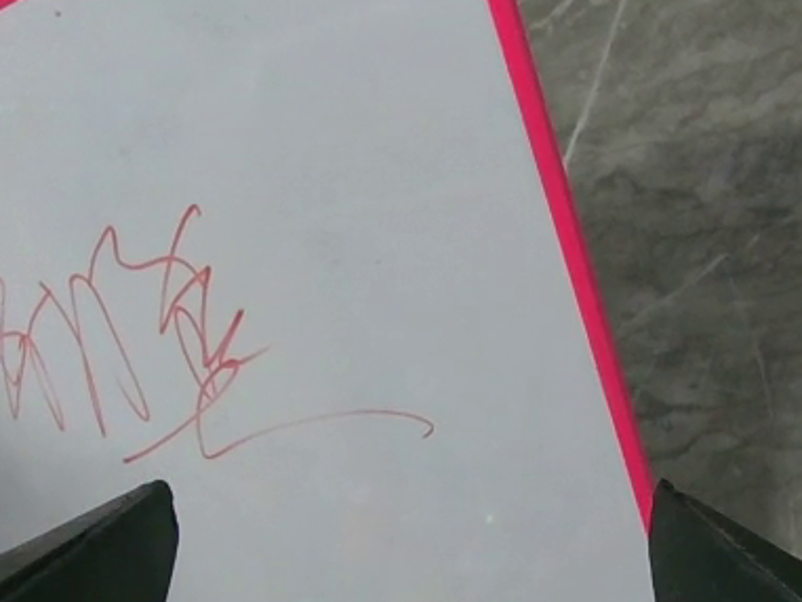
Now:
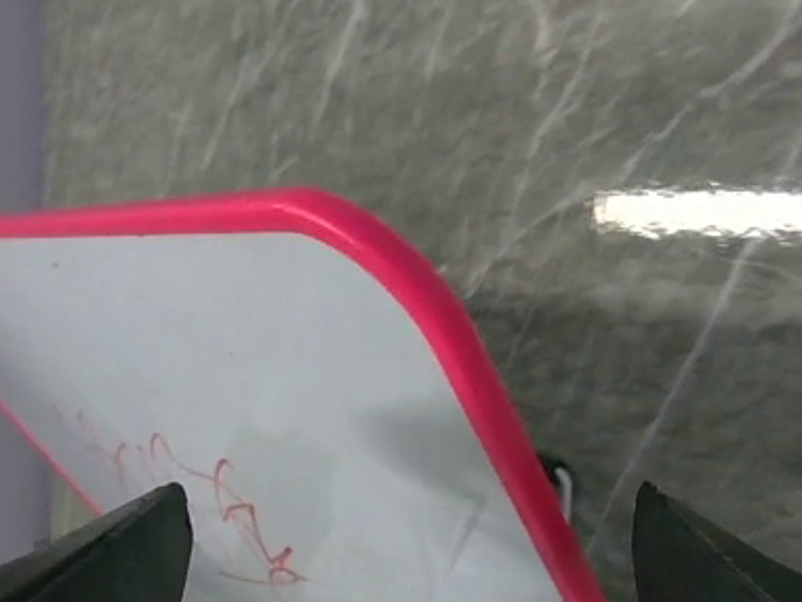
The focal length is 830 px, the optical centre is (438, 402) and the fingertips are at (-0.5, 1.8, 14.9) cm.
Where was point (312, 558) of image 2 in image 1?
[266, 312]
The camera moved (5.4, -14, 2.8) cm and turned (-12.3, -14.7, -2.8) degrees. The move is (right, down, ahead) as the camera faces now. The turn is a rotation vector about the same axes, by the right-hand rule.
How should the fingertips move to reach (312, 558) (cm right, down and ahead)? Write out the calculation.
In image 1: (266, 312)
Lens distortion: small
Corrected for the turn = (266, 312) rotated by (12.3, 14.7, 2.8) degrees = (488, 124)
Shift in y = 124 − 558 = -434 px
Pixels from centre = 124 − 402 = -278 px
Depth = (focal length × move down − pixels from centre × move ahead) / shift = (830 × (-14) − (-278) × 2.8) / (-434) = (-11620 − (-778.4)) / (-434) = -10841.6 / (-434) = 25.0 cm
Right of the camera = (x − centre x) × depth / focal length = (312 − 438) × 25.0 / 830 = -3.8 cm
Down from the camera = (y − centre y) × depth / focal length = (558 − 402) × 25.0 / 830 = 4.7 cm
From the fingertips = (right, down, depth) − fingertips = (-3.8, 4.7, 25.0) − (-0.5, 1.8, 14.9) = (-3.3, 2.9, 10.1) cm
Is that point where the fingertips would close? no
